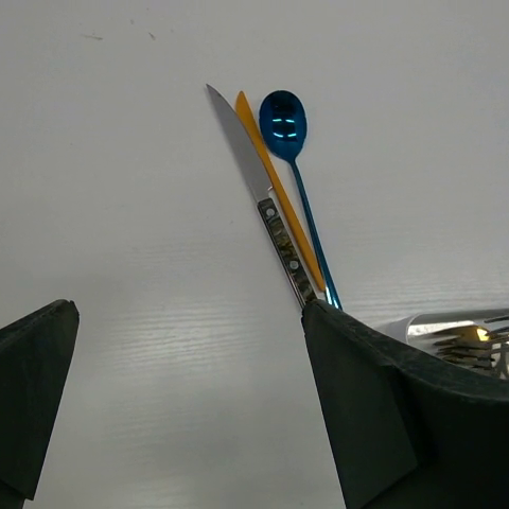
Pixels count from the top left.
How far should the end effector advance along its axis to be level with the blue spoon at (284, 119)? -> Looks like 22.0 cm.
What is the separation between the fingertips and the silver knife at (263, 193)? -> Roughly 20.8 cm.
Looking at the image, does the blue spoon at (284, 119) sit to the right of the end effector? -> Yes.
